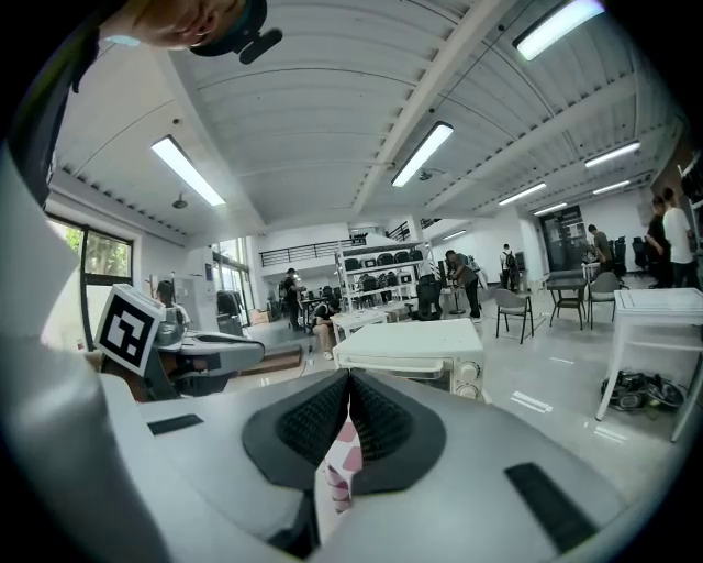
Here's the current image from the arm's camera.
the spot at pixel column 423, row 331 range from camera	0.50 meters.
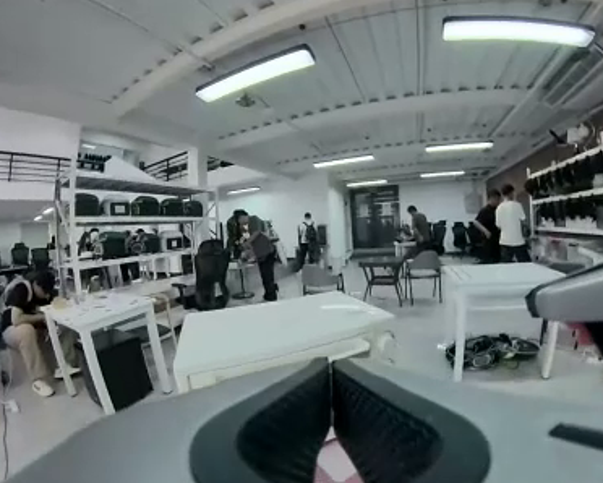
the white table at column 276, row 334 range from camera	0.44 meters.
